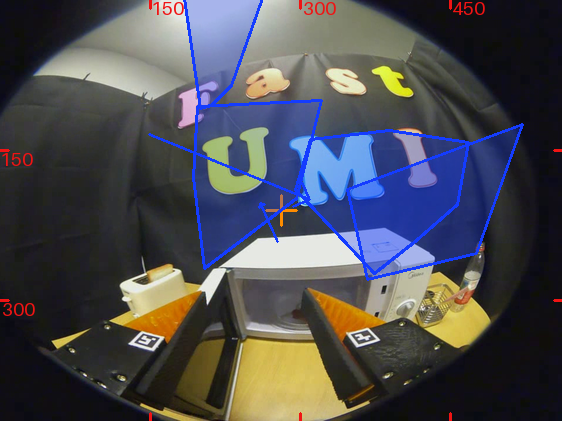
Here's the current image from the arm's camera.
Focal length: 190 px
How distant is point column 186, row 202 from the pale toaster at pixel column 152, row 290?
Approx. 521 millimetres
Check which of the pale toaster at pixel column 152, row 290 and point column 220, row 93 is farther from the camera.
Point column 220, row 93
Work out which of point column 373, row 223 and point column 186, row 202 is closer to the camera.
Point column 373, row 223
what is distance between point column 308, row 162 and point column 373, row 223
Approx. 367 millimetres
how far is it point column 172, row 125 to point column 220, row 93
Approx. 333 millimetres
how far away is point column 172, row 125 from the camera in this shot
Approx. 840 millimetres
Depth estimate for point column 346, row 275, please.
Approx. 284 millimetres
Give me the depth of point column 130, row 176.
Approx. 771 millimetres
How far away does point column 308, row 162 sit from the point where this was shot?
Approx. 731 millimetres
